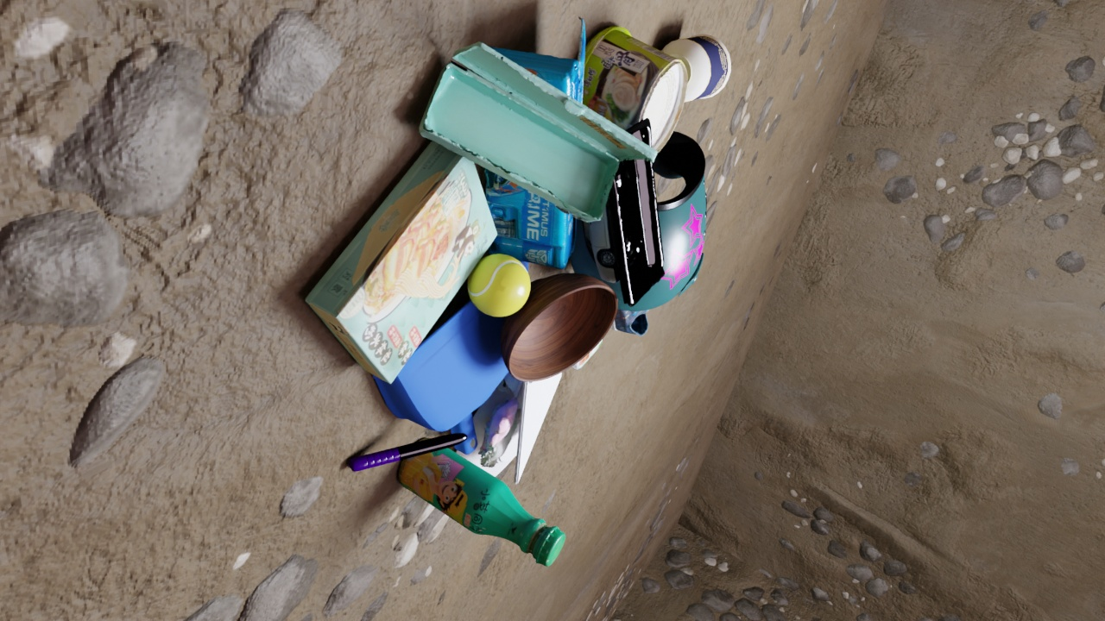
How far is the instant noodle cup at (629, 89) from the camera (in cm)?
92.3
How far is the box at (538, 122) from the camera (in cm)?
67.6
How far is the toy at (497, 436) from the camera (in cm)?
102.8
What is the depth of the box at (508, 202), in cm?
82.1
